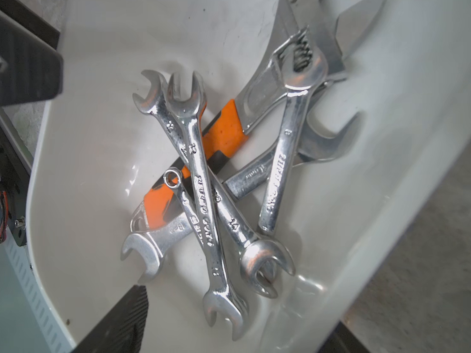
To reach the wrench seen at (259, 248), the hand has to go right.
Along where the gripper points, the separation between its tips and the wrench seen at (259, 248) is 0.022 metres.
